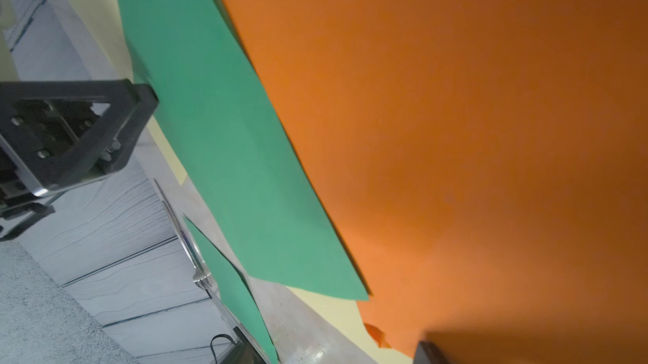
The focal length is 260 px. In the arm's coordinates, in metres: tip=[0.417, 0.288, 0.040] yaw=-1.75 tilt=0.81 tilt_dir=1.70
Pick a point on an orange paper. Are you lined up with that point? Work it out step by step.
Orange paper: at (492, 115)
Going straight down, the gripper lands at: (374, 307)
Gap right in the image ≈ 0.017 m
Gap up in the image ≈ 0.080 m
Image right, in the arm's axes = (cos(yaw), sin(yaw)) = (cos(-1.75), sin(-1.75)) = (-0.178, -0.984)
Image up, in the arm's axes = (-sin(yaw), cos(yaw)) = (0.984, -0.178)
Move = gap right · image right + gap up · image up = 0.017 · (-0.178, -0.984) + 0.080 · (0.984, -0.178) = (0.076, -0.031) m
Target = tip + move = (0.417, 0.288) + (0.076, -0.031) = (0.493, 0.257) m
Length of the move = √(0.076² + (-0.031)²) = 0.082 m
Lined up (within 0.02 m)? 0.082 ≥ 0.02, so no
